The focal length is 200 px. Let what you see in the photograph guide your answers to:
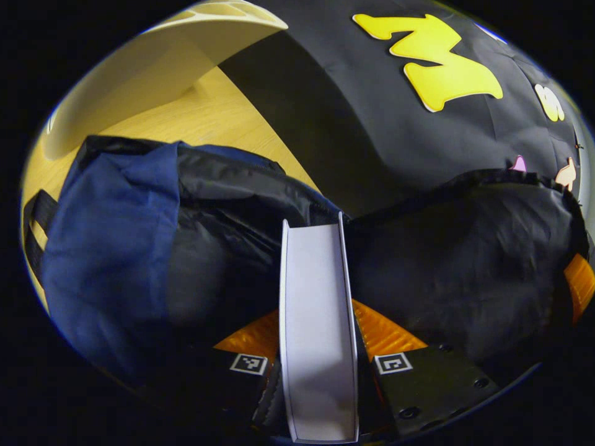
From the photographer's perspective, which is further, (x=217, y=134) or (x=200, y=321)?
(x=217, y=134)

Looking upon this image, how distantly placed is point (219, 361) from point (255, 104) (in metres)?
0.47

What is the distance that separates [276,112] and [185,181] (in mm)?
337

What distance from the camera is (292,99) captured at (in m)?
0.34

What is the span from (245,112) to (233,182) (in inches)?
11.12

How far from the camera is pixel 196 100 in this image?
0.21m

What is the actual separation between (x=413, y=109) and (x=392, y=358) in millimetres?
463

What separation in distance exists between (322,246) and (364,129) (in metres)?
0.35

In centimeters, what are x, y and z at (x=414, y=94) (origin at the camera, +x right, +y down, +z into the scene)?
(23.3, -31.6, 27.3)

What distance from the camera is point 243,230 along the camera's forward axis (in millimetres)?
182

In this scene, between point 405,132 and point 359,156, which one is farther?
point 359,156

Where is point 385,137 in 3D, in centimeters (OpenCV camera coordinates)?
(18.0, -21.1, 35.1)

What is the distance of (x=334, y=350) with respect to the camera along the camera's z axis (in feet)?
0.28

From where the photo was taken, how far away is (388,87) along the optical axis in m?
0.28

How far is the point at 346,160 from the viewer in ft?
1.38

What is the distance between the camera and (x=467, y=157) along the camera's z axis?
297 millimetres

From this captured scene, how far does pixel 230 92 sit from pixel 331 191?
0.38 metres

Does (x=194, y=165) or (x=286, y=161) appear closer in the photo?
(x=194, y=165)

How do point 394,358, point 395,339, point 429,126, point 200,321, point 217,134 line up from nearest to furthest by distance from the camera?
point 394,358, point 395,339, point 200,321, point 217,134, point 429,126

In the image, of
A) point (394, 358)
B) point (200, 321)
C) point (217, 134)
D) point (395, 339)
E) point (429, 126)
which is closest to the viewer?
point (394, 358)

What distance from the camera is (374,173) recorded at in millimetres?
421

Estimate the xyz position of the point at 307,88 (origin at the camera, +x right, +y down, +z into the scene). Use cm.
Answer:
(0.9, -31.1, 31.1)

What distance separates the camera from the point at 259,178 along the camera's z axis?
0.15 m
